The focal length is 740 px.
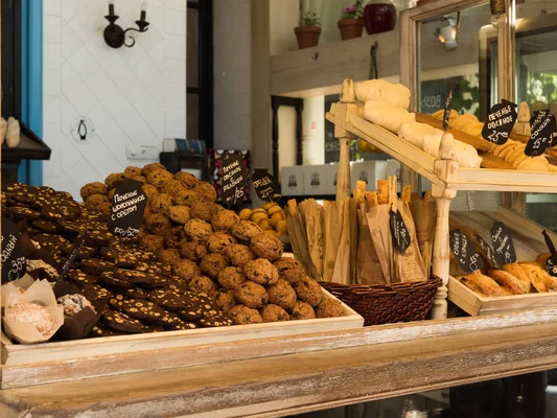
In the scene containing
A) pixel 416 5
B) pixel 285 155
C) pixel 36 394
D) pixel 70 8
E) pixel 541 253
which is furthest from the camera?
pixel 285 155

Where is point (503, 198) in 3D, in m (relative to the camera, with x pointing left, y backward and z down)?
(-0.91, -3.02, -0.04)

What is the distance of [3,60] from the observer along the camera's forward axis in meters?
4.74

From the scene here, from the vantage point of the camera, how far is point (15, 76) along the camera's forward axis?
15.8 ft

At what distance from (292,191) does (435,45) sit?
332cm

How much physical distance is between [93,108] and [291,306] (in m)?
3.82

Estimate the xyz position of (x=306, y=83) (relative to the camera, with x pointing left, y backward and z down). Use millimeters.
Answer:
(-251, -6623, -1120)

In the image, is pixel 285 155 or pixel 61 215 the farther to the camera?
pixel 285 155

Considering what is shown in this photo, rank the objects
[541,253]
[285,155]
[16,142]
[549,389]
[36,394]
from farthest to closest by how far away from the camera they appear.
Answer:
[285,155], [16,142], [541,253], [549,389], [36,394]

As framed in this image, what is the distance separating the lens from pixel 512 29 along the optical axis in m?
3.02

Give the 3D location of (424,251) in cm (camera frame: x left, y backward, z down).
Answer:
(-41, -206, 12)

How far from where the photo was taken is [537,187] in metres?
2.17

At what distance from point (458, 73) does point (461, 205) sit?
600mm

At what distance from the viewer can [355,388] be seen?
1420 mm

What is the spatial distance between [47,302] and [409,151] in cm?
116

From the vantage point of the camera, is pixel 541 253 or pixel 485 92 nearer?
pixel 541 253

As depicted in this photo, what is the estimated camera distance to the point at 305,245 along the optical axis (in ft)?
7.05

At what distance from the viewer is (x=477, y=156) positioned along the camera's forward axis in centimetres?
211

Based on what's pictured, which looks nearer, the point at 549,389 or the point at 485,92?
the point at 549,389

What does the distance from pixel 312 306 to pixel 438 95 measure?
2058 millimetres

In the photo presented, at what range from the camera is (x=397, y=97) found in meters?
2.53

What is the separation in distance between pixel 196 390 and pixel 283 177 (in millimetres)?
5447

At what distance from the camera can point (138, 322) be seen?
1.38 metres
